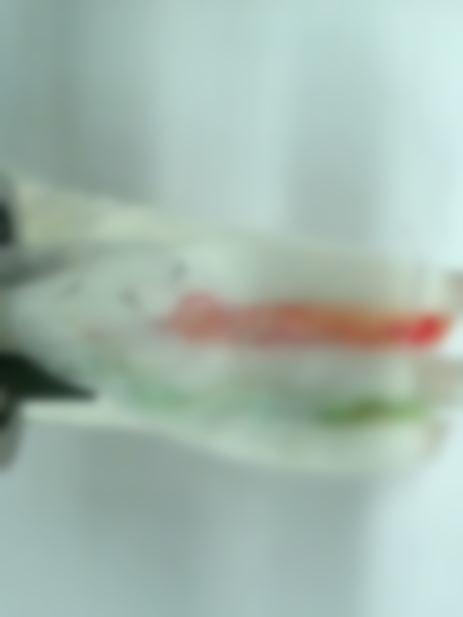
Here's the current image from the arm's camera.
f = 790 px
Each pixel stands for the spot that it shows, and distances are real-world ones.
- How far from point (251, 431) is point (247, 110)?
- 14 cm
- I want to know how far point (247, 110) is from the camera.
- 26 cm
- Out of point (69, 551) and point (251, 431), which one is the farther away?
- point (69, 551)
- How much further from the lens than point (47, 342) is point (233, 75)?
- 14 cm
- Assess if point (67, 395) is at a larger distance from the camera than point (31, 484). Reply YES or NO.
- NO
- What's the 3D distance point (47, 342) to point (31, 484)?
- 18 cm
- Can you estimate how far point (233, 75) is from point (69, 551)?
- 17 cm
